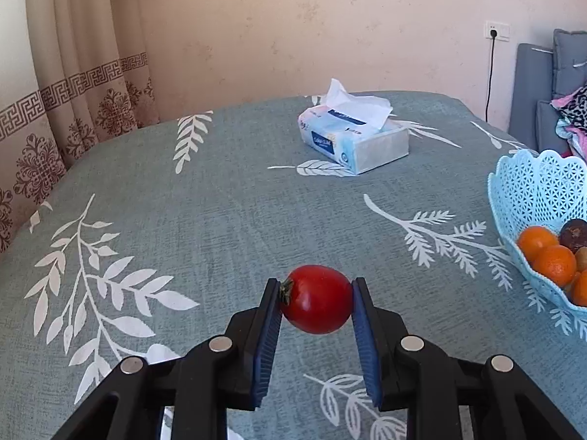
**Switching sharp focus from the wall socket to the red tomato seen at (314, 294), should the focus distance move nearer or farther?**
nearer

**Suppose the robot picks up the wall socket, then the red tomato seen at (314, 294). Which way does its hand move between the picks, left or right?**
left

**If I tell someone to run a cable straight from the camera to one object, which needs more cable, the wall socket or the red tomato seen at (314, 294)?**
the wall socket

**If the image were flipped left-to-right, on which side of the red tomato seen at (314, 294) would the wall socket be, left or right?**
left

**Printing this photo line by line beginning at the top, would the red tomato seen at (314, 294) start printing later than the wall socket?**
yes

